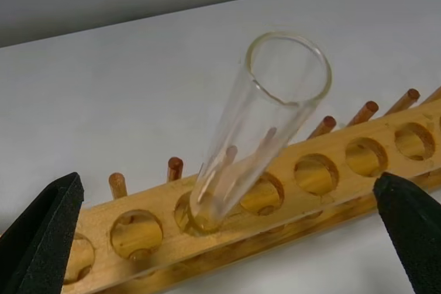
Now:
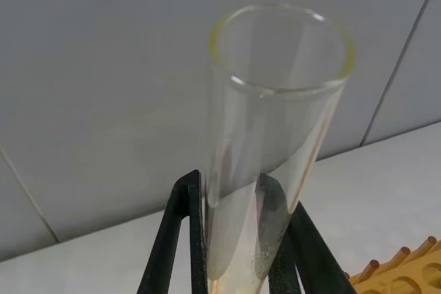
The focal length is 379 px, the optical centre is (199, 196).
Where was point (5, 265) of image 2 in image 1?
out of view
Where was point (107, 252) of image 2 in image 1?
[34, 72]
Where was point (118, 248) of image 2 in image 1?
[50, 67]
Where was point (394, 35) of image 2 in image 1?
out of view
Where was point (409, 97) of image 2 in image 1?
out of view
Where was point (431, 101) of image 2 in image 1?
out of view
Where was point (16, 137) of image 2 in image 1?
out of view
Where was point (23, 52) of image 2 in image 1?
out of view
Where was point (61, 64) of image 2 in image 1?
out of view
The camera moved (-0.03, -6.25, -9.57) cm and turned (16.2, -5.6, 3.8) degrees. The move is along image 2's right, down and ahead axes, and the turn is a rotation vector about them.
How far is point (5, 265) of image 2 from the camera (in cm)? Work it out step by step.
In image 1: out of view, so can't triangulate
Estimated depth ≈ 39.9 cm
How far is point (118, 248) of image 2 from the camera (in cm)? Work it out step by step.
In image 1: (50, 67)
Lens distortion: small
With the camera's turn undone = (50, 67) rotated by (-16.2, 5.6, -3.8) degrees = (93, 189)
Shift in y = 189 - 248 = -59 px
Pixels from centre = 189 - 196 = -7 px
Depth = (focal length × move down - pixels from centre × move ahead) / shift = (379 × (-6.25) - (-7) × (-9.57)) / (-59) = (-2368.75 - 66.99) / (-59) = -2435.74 / (-59) = 41.3 cm
